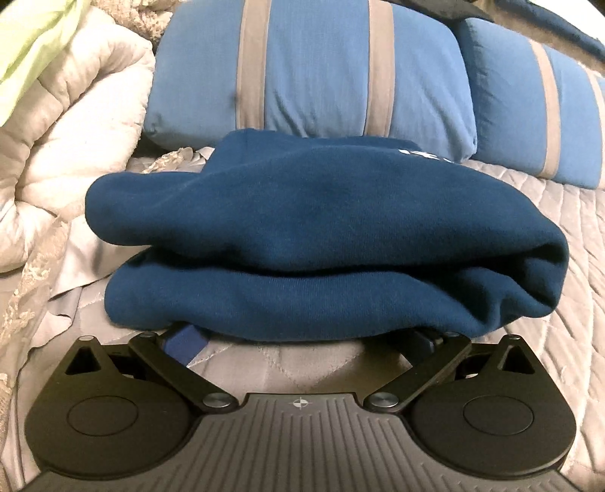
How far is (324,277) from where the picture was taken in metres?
0.106

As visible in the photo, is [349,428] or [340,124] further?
[340,124]

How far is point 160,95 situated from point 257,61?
0.489ft

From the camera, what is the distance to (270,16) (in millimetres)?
303

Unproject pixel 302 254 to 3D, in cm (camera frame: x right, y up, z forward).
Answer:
(0.1, 0.0, 9.9)

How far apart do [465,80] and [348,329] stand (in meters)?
0.474

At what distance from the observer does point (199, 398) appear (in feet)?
0.202

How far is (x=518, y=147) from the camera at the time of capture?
34.9 centimetres

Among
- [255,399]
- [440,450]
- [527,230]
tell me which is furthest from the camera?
[527,230]

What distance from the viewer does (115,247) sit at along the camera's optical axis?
17.3 cm

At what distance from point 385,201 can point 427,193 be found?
1.8 centimetres

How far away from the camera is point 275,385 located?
4.28 inches

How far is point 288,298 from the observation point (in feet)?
0.337

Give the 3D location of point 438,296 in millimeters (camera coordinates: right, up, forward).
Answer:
(55, -17, 100)

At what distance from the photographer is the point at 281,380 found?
111 mm

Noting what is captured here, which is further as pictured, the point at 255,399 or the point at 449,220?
the point at 449,220

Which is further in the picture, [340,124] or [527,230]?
[340,124]

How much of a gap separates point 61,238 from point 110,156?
0.123 meters

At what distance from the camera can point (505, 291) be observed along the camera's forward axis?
0.089 m

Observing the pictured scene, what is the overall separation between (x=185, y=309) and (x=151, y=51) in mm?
434

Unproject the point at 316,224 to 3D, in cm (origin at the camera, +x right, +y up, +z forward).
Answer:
(0.6, 1.0, 9.9)

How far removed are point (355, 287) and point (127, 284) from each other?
0.102m

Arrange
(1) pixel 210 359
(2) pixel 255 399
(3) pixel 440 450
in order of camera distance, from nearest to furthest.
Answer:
(3) pixel 440 450
(2) pixel 255 399
(1) pixel 210 359
